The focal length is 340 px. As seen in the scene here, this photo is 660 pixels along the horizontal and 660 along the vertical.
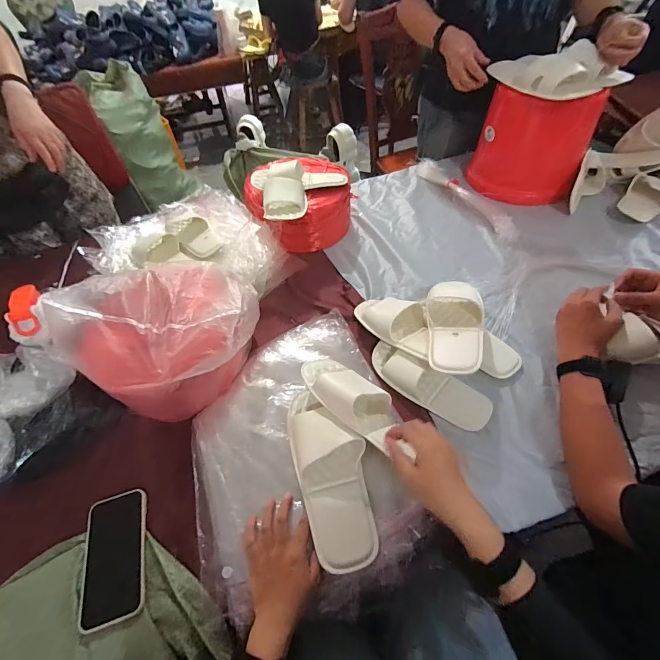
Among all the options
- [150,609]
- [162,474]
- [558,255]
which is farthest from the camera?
[558,255]

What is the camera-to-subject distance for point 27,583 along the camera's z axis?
461 mm

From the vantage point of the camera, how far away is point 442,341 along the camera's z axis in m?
0.590

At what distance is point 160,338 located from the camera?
546mm

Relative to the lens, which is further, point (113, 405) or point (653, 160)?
point (653, 160)

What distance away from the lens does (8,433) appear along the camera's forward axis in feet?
1.619

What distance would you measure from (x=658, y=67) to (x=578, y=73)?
0.758 metres

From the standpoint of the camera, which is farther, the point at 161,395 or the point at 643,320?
the point at 643,320

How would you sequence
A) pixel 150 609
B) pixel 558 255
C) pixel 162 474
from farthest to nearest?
pixel 558 255, pixel 162 474, pixel 150 609

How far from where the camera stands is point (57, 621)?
428 mm

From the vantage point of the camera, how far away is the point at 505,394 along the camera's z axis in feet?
1.966

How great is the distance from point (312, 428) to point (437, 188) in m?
0.761

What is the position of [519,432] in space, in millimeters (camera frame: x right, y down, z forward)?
(311, 168, 553)

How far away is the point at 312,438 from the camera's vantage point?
20.71 inches

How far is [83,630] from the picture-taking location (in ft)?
1.385

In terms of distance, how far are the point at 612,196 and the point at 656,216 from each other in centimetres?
10.0

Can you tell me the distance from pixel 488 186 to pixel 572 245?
26.6 centimetres

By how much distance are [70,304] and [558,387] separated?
2.675ft

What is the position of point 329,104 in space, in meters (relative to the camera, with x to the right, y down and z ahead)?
(-0.001, -1.509, 2.265)

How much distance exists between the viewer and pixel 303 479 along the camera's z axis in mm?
500

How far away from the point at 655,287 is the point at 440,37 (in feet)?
2.398

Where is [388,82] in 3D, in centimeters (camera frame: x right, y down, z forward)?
(23.9, -101.2, 138.1)
